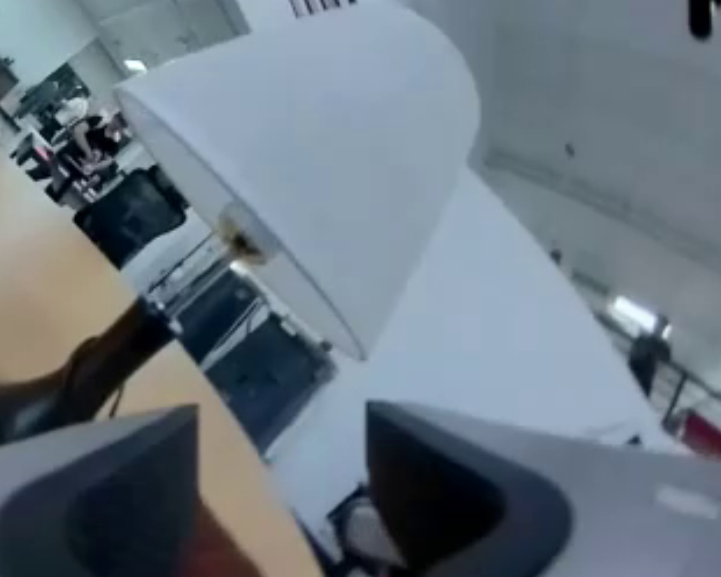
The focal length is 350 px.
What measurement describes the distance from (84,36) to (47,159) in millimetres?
4384

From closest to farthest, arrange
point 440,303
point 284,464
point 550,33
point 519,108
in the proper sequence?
point 284,464 → point 440,303 → point 550,33 → point 519,108

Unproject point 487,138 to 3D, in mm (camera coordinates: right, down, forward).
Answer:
(2004, -2201, 5075)

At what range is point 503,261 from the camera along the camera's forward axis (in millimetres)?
2751

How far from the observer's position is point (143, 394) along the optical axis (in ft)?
1.092

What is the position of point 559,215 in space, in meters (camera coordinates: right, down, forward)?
(2.957, -0.986, 4.993)

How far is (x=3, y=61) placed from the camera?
267.5 centimetres

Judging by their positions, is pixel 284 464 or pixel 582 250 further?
pixel 582 250

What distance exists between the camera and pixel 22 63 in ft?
9.633

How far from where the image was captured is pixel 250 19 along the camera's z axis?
1.977m

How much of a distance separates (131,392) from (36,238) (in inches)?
9.94

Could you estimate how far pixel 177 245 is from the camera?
231.4 cm

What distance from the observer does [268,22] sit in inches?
82.00

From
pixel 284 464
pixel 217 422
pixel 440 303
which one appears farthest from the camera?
pixel 440 303

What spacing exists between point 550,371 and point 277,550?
2402mm

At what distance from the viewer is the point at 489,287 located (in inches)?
104.69

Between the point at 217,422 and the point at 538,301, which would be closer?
the point at 217,422

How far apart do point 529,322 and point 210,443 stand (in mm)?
2495

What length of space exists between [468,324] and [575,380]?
80.6 centimetres

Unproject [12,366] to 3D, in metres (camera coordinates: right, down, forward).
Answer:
(-0.226, 0.064, 0.163)

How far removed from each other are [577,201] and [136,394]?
6080 mm

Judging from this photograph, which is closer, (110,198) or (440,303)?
(110,198)

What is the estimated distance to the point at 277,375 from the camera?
1923mm
